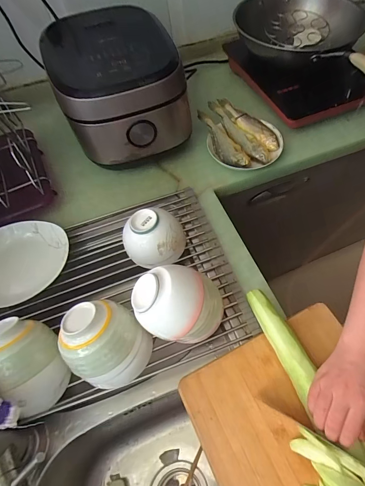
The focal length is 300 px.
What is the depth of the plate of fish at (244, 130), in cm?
73.6
